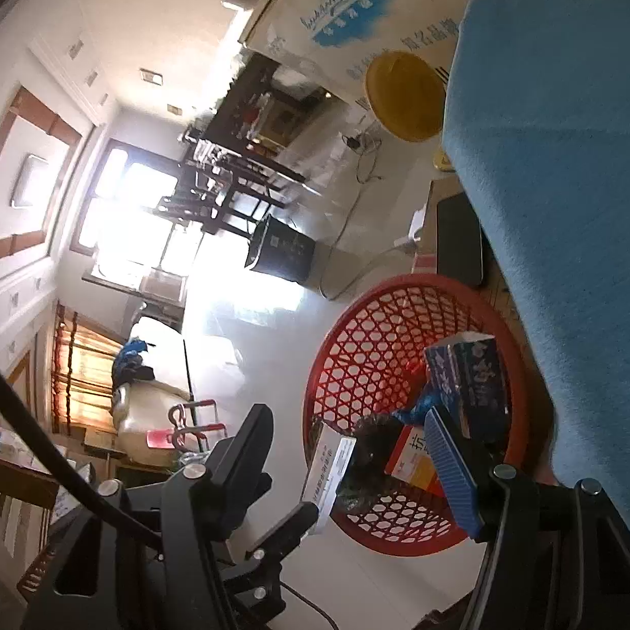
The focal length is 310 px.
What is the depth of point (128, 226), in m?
4.444
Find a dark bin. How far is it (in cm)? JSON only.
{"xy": [279, 251], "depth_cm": 146.2}
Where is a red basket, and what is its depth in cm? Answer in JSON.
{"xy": [367, 363], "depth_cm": 33.7}
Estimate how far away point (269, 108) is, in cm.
250.6
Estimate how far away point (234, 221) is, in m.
2.619
